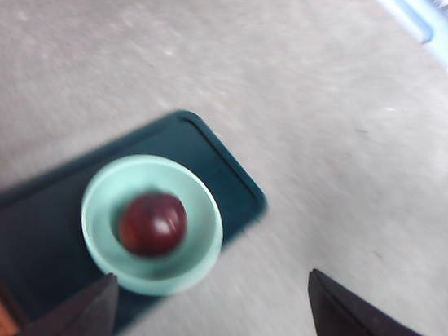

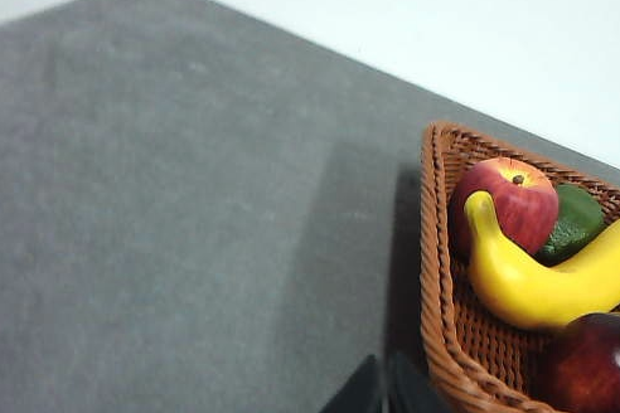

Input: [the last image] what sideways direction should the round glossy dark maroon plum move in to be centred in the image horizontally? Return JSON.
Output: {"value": "left"}
